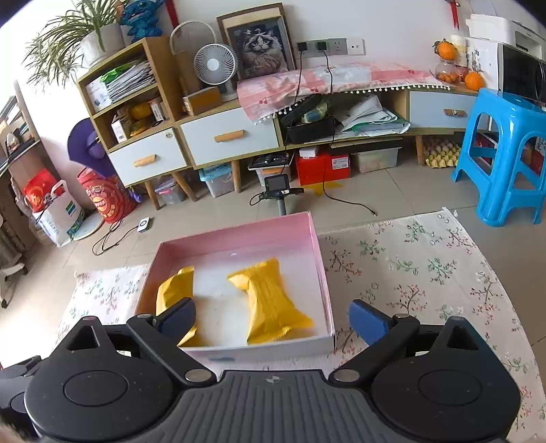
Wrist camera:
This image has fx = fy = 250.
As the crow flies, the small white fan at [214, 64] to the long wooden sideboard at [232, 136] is 32.3 cm.
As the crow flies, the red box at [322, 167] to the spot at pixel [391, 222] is 69.9 cm.
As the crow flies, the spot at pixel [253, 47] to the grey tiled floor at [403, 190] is 89.0 cm.
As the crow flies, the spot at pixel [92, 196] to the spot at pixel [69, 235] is 42.5 cm.
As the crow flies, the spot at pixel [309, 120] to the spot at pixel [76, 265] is 136.7 cm.
